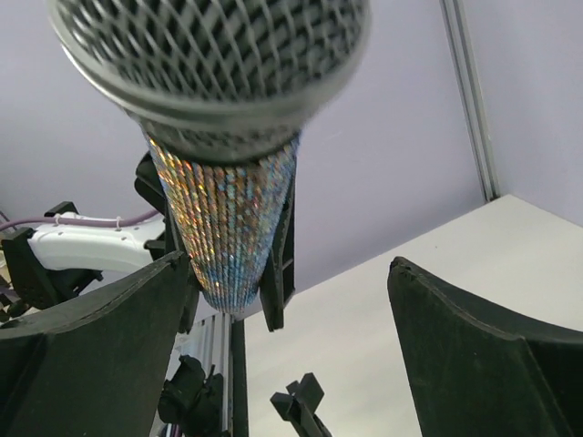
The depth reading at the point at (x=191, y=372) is 591 mm.
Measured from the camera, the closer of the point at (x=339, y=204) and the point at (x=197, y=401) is the point at (x=197, y=401).
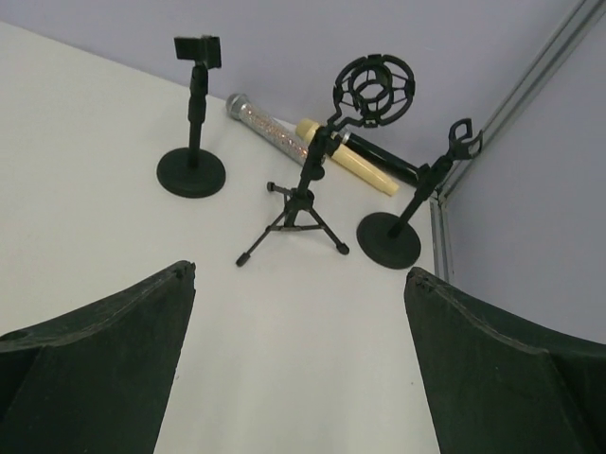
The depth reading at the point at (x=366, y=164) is 713 mm.
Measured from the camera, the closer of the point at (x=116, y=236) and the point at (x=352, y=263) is the point at (x=116, y=236).
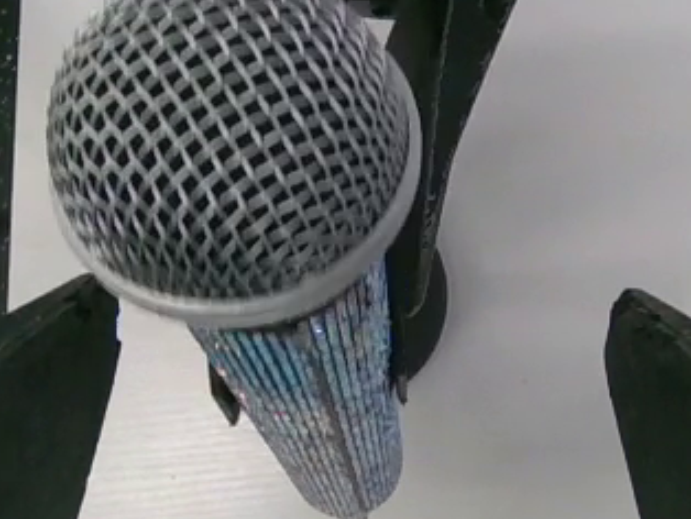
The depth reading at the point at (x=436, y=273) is 429 mm.
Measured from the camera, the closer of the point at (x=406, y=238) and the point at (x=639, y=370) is the point at (x=639, y=370).
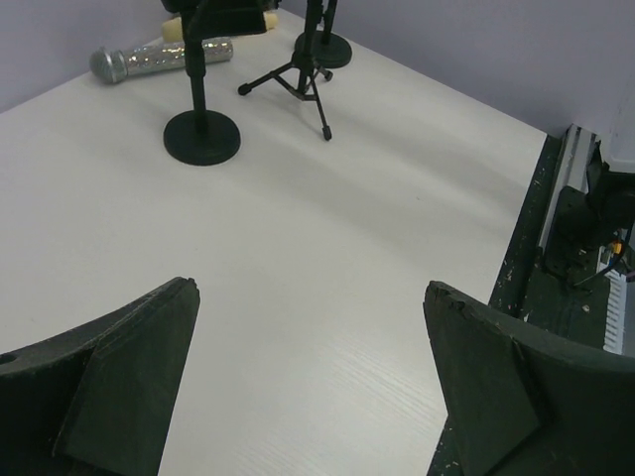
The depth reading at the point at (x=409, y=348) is 439 mm.
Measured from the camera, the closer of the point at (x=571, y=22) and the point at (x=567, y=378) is the point at (x=567, y=378).
